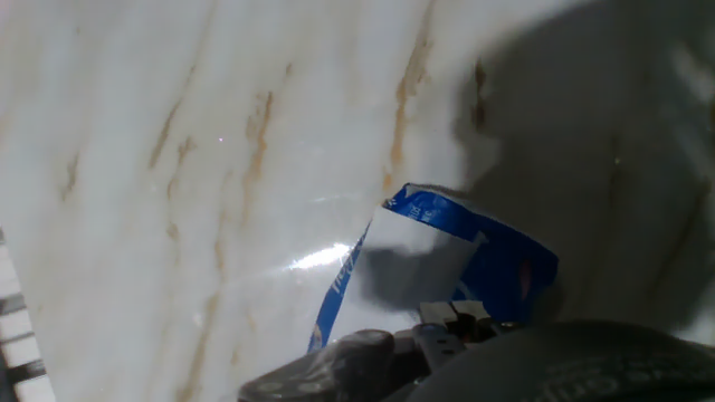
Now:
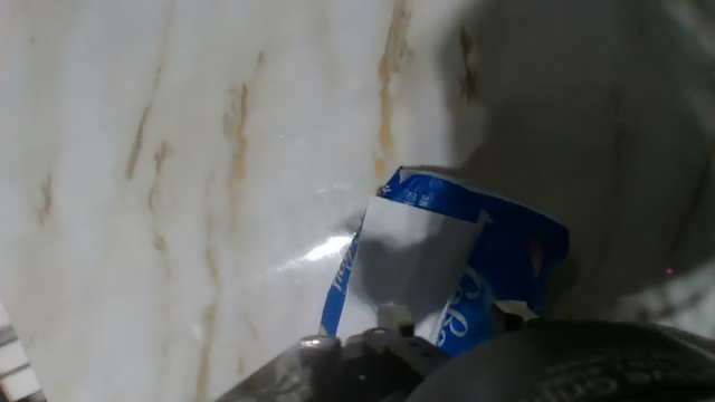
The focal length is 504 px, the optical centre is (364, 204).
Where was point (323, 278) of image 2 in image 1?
[323, 280]
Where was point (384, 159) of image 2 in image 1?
[393, 174]
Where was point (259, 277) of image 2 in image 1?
[263, 273]
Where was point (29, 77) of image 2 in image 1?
[69, 63]
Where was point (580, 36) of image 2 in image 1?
[587, 80]
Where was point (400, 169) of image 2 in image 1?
[407, 185]
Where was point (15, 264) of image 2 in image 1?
[32, 236]
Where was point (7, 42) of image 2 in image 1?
[52, 28]
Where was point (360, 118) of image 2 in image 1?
[374, 134]
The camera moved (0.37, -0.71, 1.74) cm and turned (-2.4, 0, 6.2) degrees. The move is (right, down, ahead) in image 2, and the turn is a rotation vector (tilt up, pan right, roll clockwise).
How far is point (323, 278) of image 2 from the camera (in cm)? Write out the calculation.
Same point in image 1: (323, 280)
Lens distortion: small
With the camera's turn undone = (323, 280) rotated by (2.4, 0, -6.2) degrees = (330, 263)
Disparity in y = 263 - 278 = -15 px
Pixels from centre = 263 - 204 = 59 px
Depth = (focal length * move down - pixels from centre * move ahead) / disparity = (504 * (-0.71) - 59 * 1.74) / (-15) = (-357.84 - 102.66) / (-15) = -460.5 / (-15) = 30.7 cm
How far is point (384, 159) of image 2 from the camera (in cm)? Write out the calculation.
Same point in image 1: (393, 174)
Lens distortion: small
With the camera's turn undone = (393, 174) rotated by (2.4, 0, -6.2) degrees = (389, 150)
Disparity in y = 150 - 159 = -9 px, too small to triangulate
Estimated depth: about 30.3 cm
